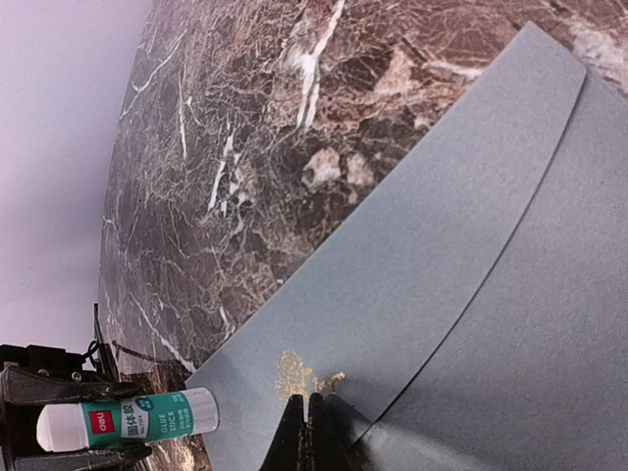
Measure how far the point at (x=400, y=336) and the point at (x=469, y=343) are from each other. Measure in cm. 1.8
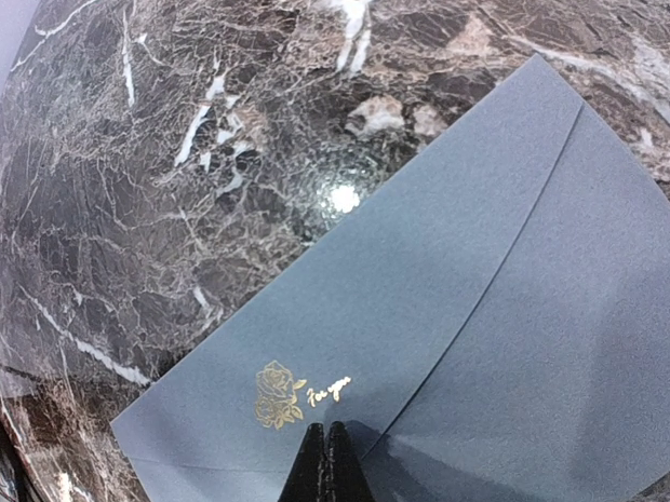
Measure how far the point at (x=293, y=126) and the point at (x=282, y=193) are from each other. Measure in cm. 2.1
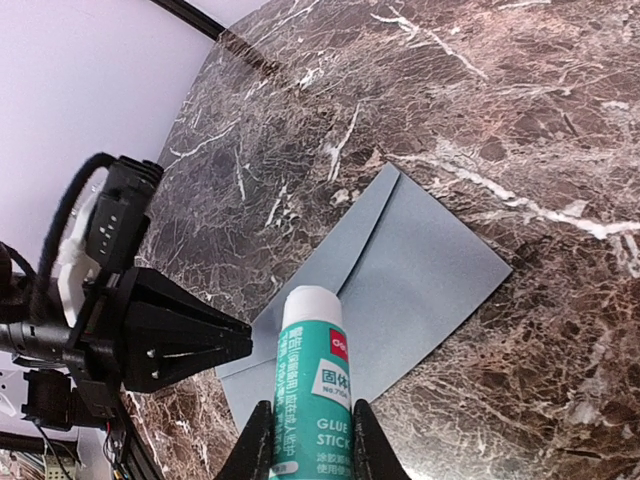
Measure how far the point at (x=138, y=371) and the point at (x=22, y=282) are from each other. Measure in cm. 9.7
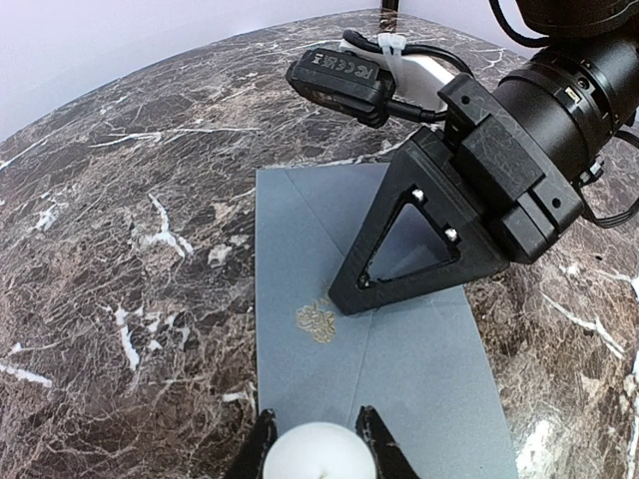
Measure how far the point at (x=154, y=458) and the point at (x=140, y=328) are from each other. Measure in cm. 6.8
